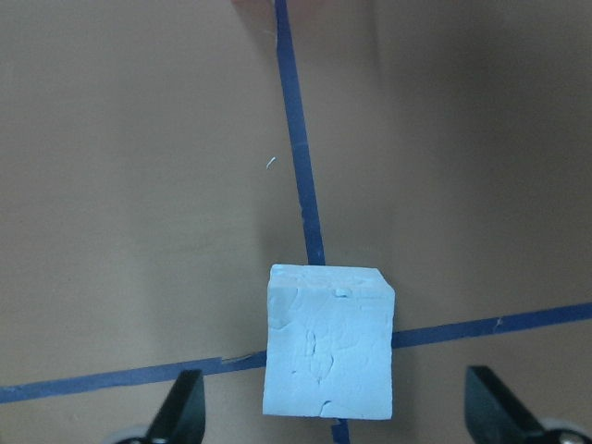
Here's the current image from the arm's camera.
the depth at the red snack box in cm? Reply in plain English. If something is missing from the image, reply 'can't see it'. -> can't see it
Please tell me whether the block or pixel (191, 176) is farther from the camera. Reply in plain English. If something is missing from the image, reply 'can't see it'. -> Of the block and pixel (191, 176), the one farther from the camera is pixel (191, 176).
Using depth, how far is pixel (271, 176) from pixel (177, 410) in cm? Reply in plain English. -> A straight line from pixel (271, 176) to pixel (177, 410) would be 15.0 centimetres long.
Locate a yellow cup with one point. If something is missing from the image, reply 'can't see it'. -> can't see it
